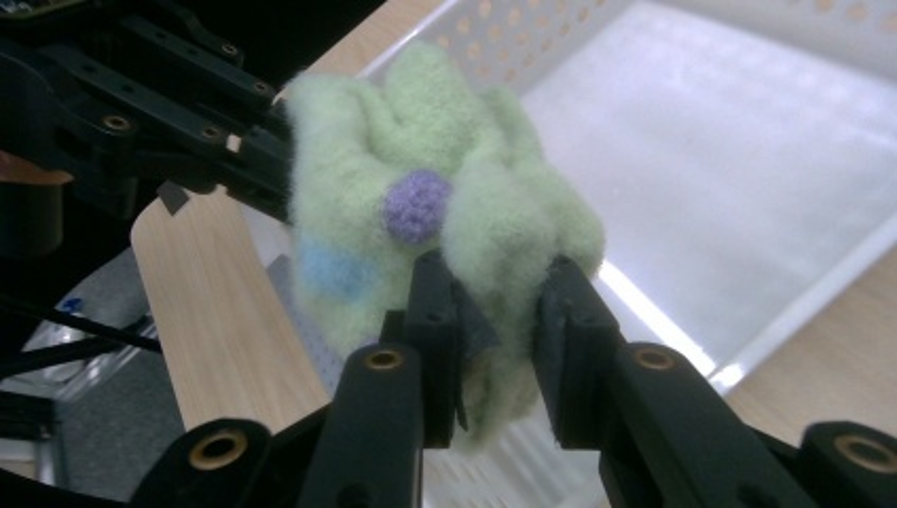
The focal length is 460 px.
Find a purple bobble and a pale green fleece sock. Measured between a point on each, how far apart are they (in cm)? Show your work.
Purple bobble: at (415, 200), depth ≈ 8.8 cm
Pale green fleece sock: at (474, 195), depth ≈ 8.7 cm
Offset in the image plane ≈ 1.1 cm
Depth offset = 8.8 − 8.7 = 0.1 cm
Straight-line distance = √(offset in the image plane² + depth offset²) = √(1.1² + 0.1²) = 1.1 cm
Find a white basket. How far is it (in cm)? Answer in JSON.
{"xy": [711, 104], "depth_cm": 24.6}
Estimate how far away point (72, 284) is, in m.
1.269
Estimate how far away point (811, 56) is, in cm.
23.7
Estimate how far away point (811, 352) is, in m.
0.180
